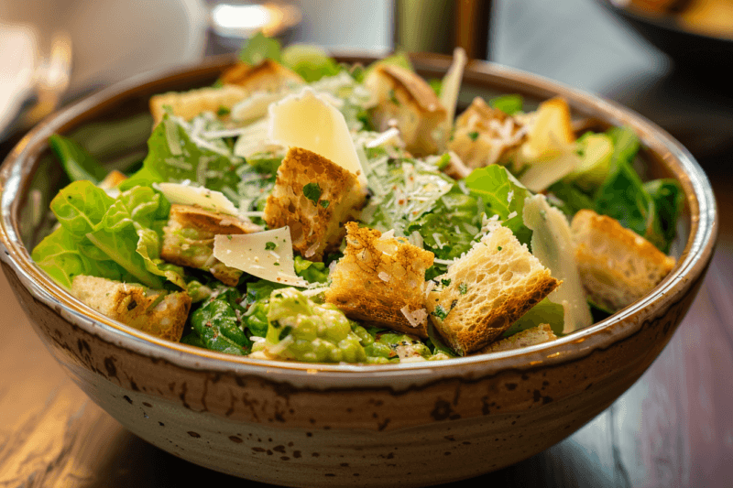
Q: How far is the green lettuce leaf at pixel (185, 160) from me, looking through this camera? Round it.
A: 32 centimeters
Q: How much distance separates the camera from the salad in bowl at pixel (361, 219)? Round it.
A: 29 centimeters
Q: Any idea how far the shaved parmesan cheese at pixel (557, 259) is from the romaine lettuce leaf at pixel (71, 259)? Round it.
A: 15 centimeters
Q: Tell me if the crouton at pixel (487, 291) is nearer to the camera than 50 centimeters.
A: Yep
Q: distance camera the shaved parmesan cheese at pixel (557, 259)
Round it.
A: 29 centimeters
